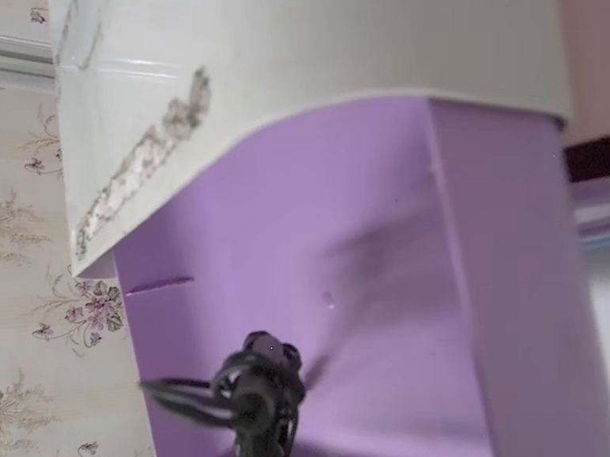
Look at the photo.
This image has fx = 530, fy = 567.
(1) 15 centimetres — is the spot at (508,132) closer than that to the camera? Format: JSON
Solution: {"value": true}
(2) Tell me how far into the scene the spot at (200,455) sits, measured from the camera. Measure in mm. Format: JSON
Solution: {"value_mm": 242}
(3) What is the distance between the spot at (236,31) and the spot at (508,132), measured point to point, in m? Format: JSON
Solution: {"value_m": 0.047}
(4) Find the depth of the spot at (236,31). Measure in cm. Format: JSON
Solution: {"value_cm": 8.8}
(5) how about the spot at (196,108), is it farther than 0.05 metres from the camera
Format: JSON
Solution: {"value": true}
